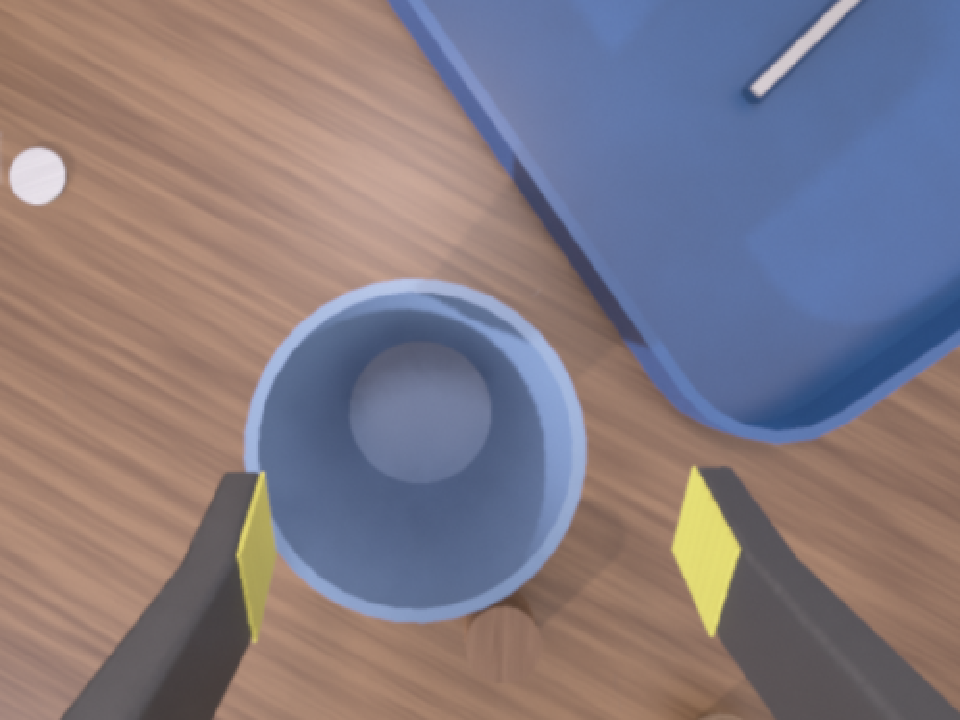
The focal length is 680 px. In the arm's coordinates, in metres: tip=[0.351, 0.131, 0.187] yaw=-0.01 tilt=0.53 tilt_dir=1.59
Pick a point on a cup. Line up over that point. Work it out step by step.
Cup: pixel (416, 449)
Where the gripper would land: (458, 441)
Offset right in the image ~ -0.014 m
Offset up in the image ~ -0.003 m
Image right, in the arm's axes = (cos(yaw), sin(yaw)) = (cos(-0.01), sin(-0.01)) = (1.000, -0.010)
Image up, in the arm's axes = (-sin(yaw), cos(yaw)) = (0.010, 1.000)
Move = offset right * image right + offset up * image up = -0.014 * (1.000, -0.010) + (-0.003) * (0.010, 1.000) = (-0.014, -0.003) m
Target = tip + move = (0.351, 0.131) + (-0.014, -0.003) = (0.337, 0.128) m
Length of the move = sqrt((-0.014)**2 + (-0.003)**2) = 0.014 m
Already lined up (within 0.02 m)? 0.014 < 0.02, so yes
